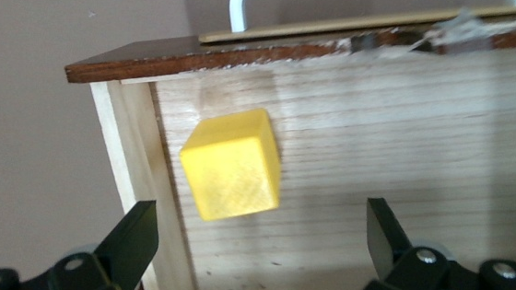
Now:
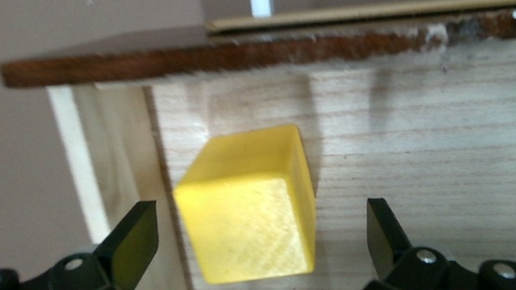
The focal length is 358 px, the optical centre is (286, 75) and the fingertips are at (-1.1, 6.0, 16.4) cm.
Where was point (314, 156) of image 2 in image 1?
[279, 131]
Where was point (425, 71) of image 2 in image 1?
[355, 67]
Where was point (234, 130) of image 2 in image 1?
[219, 114]
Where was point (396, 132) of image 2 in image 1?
[337, 112]
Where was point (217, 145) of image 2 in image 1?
[207, 124]
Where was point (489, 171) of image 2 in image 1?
[405, 138]
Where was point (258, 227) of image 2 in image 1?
[239, 177]
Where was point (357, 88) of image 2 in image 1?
[308, 81]
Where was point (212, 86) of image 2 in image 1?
[202, 81]
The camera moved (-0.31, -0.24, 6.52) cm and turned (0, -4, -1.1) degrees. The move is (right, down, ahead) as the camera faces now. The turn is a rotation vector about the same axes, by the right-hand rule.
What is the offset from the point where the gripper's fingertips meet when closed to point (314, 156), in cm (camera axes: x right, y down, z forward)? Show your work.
In image 1: (279, 131)
Lens distortion: small
Corrected for the turn = (279, 131) rotated by (0, 4, 1.1) degrees = (303, 131)
Parallax in y = 131 − 156 = -25 px
Pixels from centre = 131 − 75 = 56 px
Depth = (focal length × move down − pixels from centre × move ahead) / parallax = (358 × (-0.24) − 56 × 6.52) / (-25) = (-85.92 − 365.12) / (-25) = -451.04 / (-25) = 18.0 cm
Right of the camera = (x − centre x) × depth / focal length = (314 − 286) × 18.0 / 358 = 1.4 cm
Down from the camera = (y − centre y) × depth / focal length = (156 − 75) × 18.0 / 358 = 4.1 cm
Offset = (right, down, depth) − fingertips = (1.4, 4.1, 18.0) − (-1.1, 6.0, 16.4) = (2.5, -1.9, 1.6) cm
Would the fingertips close on that exact spot? no
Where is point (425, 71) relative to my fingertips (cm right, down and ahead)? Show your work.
In image 1: (355, 67)
Lens distortion: small
Corrected for the turn = (355, 67) rotated by (0, 4, 1.1) degrees = (381, 68)
Parallax in x = 381 − 425 = -44 px
Pixels from centre = 381 − 286 = 95 px
Depth = (focal length × move right − pixels from centre × move ahead) / parallax = (358 × (-0.31) − 95 × 6.52) / (-44) = (-110.98 − 619.4) / (-44) = -730.38 / (-44) = 16.6 cm
Right of the camera = (x − centre x) × depth / focal length = (425 − 286) × 16.6 / 358 = 6.4 cm
Down from the camera = (y − centre y) × depth / focal length = (71 − 75) × 16.6 / 358 = -0.2 cm
Offset = (right, down, depth) − fingertips = (6.4, -0.2, 16.6) − (-1.1, 6.0, 16.4) = (7.5, -6.2, 0.2) cm
Would the fingertips close on that exact spot? no
